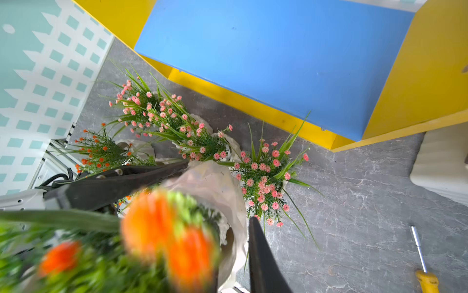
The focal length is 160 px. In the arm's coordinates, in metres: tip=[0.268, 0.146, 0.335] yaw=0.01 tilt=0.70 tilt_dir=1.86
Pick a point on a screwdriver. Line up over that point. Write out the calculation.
Screwdriver: at (420, 254)
Where the gripper would land: (255, 200)
Gap right in the image ≈ 0.295 m
Gap up in the image ≈ -0.098 m
Image right, in the arm's axes = (cos(yaw), sin(yaw)) = (cos(0.01), sin(0.01)) = (1.000, 0.010)
Image up, in the arm's axes = (-sin(yaw), cos(yaw)) = (-0.010, 1.000)
Move = gap right * image right + gap up * image up = 0.295 * (1.000, 0.010) + (-0.098) * (-0.010, 1.000) = (0.296, -0.095) m
New position = tip + move = (0.268, 0.146) + (0.296, -0.095) = (0.564, 0.051) m
Length of the move = sqrt(0.296^2 + (-0.095)^2) = 0.311 m
Lined up before moving (within 0.02 m)? 0.311 >= 0.02, so no
